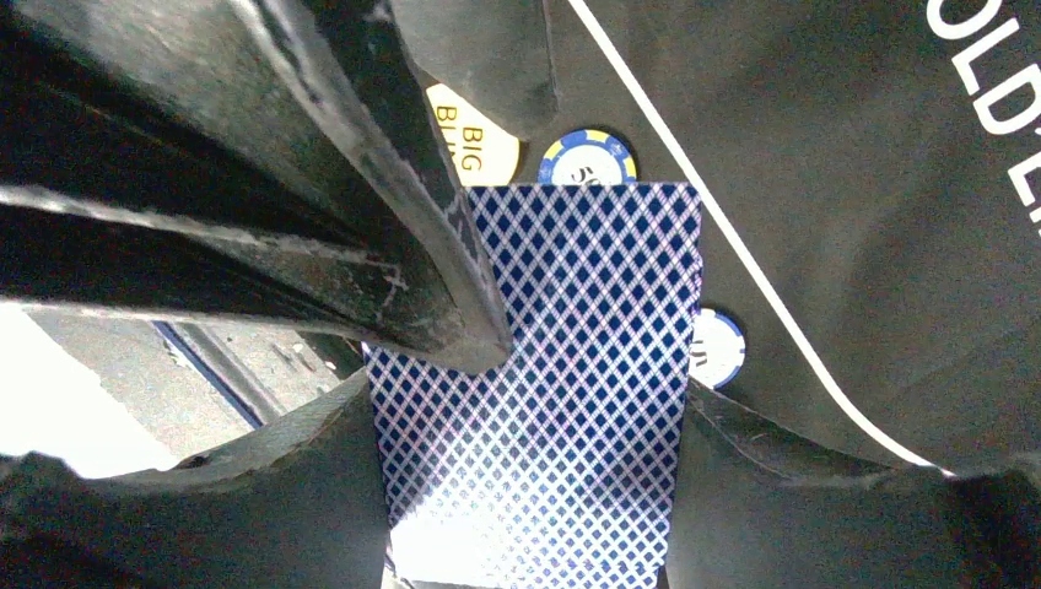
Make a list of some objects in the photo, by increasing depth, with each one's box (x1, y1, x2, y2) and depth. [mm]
- blue poker chip: [538, 129, 637, 185], 214 mm
- blue poker chip: [690, 308, 746, 389], 232 mm

